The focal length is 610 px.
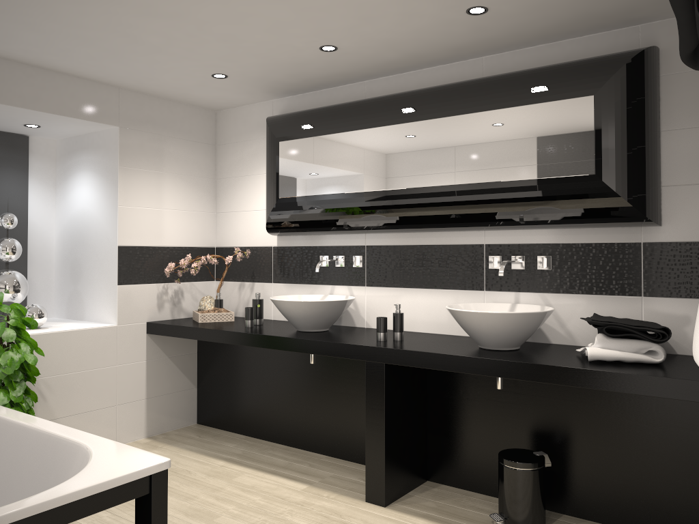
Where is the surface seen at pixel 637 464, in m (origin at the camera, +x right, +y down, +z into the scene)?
(1.39, 1.07, 2.92)

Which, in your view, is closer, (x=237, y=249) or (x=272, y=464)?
(x=272, y=464)

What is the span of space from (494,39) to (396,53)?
0.57 meters

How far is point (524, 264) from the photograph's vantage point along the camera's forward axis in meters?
3.44

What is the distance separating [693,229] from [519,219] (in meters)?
0.83

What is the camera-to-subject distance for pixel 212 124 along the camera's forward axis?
497 cm

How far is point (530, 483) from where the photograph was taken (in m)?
2.91

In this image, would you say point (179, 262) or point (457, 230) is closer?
point (457, 230)

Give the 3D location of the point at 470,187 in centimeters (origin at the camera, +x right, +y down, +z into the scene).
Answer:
(68, -31, 338)

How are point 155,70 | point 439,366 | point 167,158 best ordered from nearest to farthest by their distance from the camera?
point 439,366 → point 155,70 → point 167,158

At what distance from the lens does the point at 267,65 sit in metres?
3.79

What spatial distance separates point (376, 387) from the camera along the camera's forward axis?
3252 mm

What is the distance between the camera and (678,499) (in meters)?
2.82

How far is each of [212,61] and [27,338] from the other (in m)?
1.96

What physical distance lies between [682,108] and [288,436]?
315 cm

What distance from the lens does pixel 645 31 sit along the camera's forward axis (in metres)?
3.11

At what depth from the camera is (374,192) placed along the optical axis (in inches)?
148

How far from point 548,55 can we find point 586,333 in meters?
1.55

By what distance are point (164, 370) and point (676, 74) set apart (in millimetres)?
3844

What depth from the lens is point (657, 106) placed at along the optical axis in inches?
119

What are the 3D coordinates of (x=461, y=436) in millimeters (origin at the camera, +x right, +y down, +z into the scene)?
(643, 1113, 3464)

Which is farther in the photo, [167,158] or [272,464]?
[167,158]

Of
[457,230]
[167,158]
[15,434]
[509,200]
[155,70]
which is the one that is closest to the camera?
[15,434]
